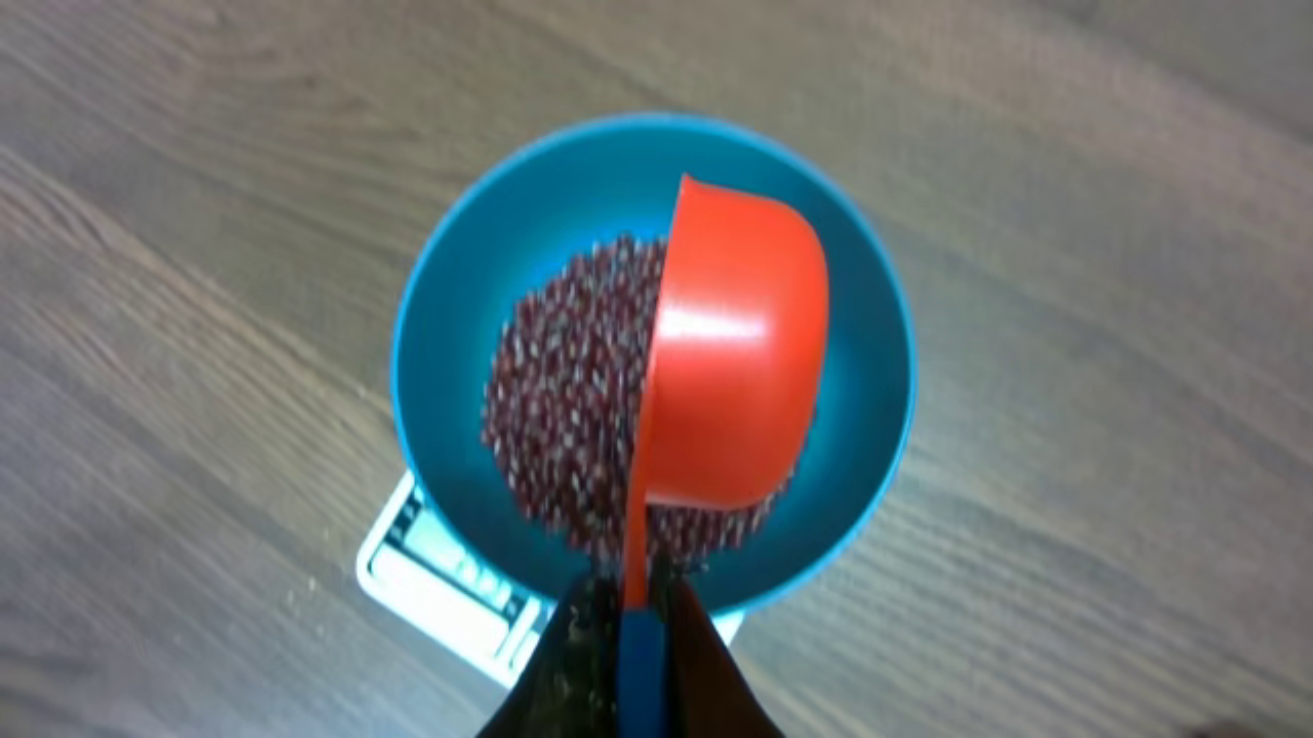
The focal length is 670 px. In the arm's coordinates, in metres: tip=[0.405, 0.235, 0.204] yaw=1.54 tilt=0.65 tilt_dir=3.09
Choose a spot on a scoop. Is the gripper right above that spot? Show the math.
Scoop: pixel (735, 355)
Spot straight below the gripper: (645, 554)
Gap right in the image ≈ 0.013 m
Gap up in the image ≈ 0.038 m
Image right, in the arm's axes = (cos(yaw), sin(yaw)) = (cos(1.54), sin(1.54)) = (0.031, 1.000)
Image up, in the arm's axes = (-sin(yaw), cos(yaw)) = (-1.000, 0.031)
Move = gap right × image right + gap up × image up = 0.013 × (0.031, 1.000) + 0.038 × (-1.000, 0.031) = (-0.038, 0.014) m
Target = tip + move = (0.405, 0.235) + (-0.038, 0.014) = (0.367, 0.249) m
Distance to move = √((-0.038)² + 0.014²) = 0.040 m
Lined up (within 0.02 m)? 0.040 ≥ 0.02, so no
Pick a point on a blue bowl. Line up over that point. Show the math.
Blue bowl: pixel (585, 185)
Spot straight below the gripper: (645, 554)
Gap right in the image ≈ -0.023 m
Gap up in the image ≈ 0.135 m
Image right, in the arm's axes = (cos(yaw), sin(yaw)) = (cos(1.54), sin(1.54)) = (0.031, 1.000)
Image up, in the arm's axes = (-sin(yaw), cos(yaw)) = (-1.000, 0.031)
Move = gap right × image right + gap up × image up = -0.023 × (0.031, 1.000) + 0.135 × (-1.000, 0.031) = (-0.136, -0.019) m
Target = tip + move = (0.405, 0.235) + (-0.136, -0.019) = (0.269, 0.216) m
Distance to move = √((-0.136)² + (-0.019)²) = 0.137 m
Lined up to begin with (within 0.02 m)? 0.137 ≥ 0.02, so no
